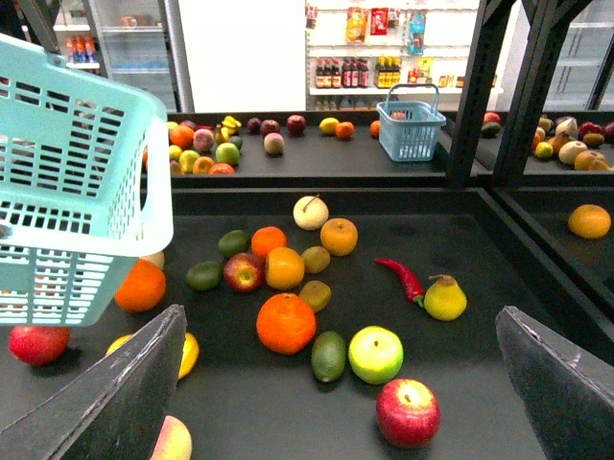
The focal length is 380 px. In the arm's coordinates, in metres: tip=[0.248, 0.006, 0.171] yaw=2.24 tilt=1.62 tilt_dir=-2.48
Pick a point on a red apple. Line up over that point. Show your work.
Red apple: pixel (409, 414)
Spot straight below the gripper: below the picture
Offset right in the picture: about 0.111 m
Offset up in the picture: about 0.239 m
Picture right, in the arm's axes = (cos(yaw), sin(yaw)) = (cos(2.24), sin(2.24)) = (-0.620, 0.784)
Picture up, in the arm's axes = (-sin(yaw), cos(yaw)) = (-0.784, -0.620)
Move = offset right * picture right + offset up * picture up = 0.111 * (-0.620, 0.784) + 0.239 * (-0.784, -0.620) = (-0.256, -0.061) m
Goal = tip + move = (0.248, 0.006) + (-0.256, -0.061) = (-0.008, -0.055) m
Length of the move = sqrt((-0.256)^2 + (-0.061)^2) = 0.263 m
Lined up before the move (within 0.02 m)? 0.263 >= 0.02, so no
